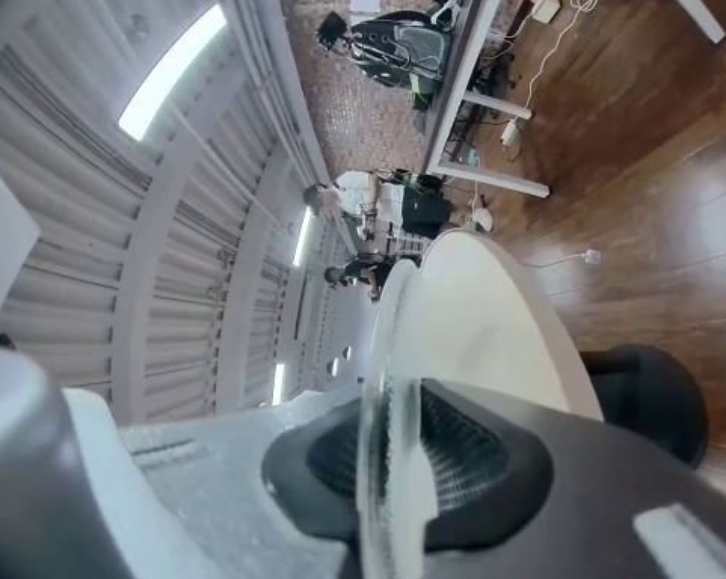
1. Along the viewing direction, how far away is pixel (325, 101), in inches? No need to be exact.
89 inches
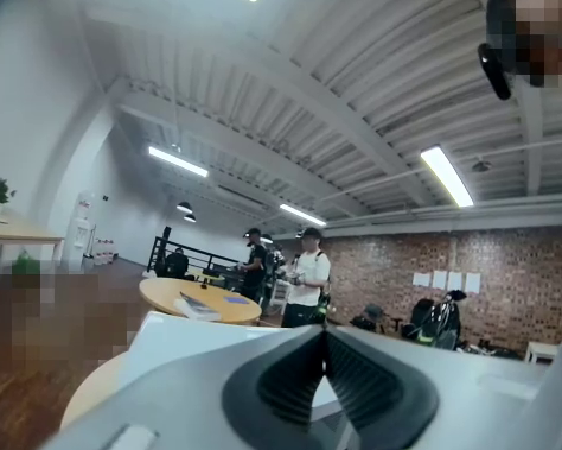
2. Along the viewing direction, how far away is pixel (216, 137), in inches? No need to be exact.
93 inches
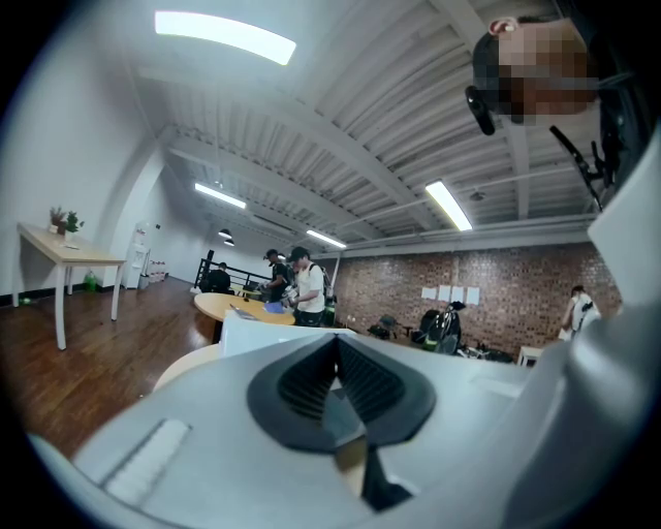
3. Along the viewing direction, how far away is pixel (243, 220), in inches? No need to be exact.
158 inches
